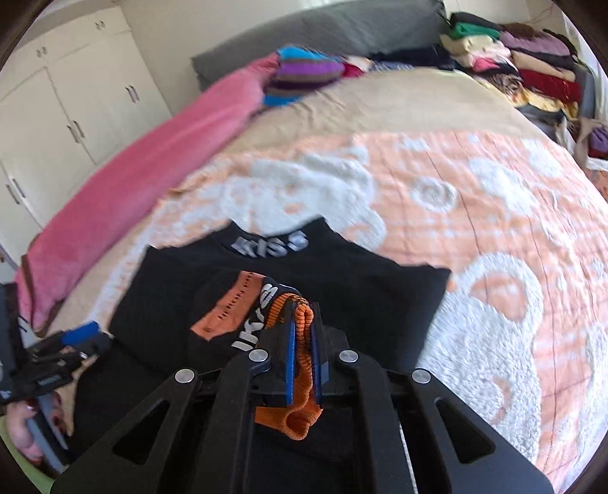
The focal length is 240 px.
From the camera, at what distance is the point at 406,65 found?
1056mm

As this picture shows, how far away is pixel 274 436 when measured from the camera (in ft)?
0.431

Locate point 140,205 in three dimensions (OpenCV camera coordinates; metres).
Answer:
(-0.444, -0.115, 0.523)

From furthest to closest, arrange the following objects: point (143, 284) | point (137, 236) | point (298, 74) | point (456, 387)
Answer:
1. point (298, 74)
2. point (137, 236)
3. point (143, 284)
4. point (456, 387)

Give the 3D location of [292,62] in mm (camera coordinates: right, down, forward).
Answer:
(-46, -753, 749)

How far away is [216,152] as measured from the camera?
671 millimetres

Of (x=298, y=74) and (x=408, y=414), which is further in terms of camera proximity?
(x=298, y=74)

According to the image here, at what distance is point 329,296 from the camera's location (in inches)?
7.59

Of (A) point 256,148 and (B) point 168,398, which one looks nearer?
(B) point 168,398

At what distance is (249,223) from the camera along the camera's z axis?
0.337m

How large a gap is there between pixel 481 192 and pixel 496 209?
0.122 feet

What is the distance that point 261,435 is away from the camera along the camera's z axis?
0.135 metres

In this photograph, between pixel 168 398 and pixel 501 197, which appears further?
pixel 501 197

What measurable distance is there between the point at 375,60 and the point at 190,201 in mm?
1559

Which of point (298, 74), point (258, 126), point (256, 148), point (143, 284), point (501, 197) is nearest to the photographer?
point (501, 197)

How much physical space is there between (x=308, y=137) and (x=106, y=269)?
0.583 meters

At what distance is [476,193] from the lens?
0.243 meters

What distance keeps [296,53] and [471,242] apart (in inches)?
38.06

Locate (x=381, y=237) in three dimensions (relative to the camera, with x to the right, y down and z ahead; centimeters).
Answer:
(8.4, -1.0, 24.6)

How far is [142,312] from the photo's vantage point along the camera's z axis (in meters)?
0.233

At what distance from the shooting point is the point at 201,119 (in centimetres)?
63.4

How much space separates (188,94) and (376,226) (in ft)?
8.918

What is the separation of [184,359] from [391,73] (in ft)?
4.768
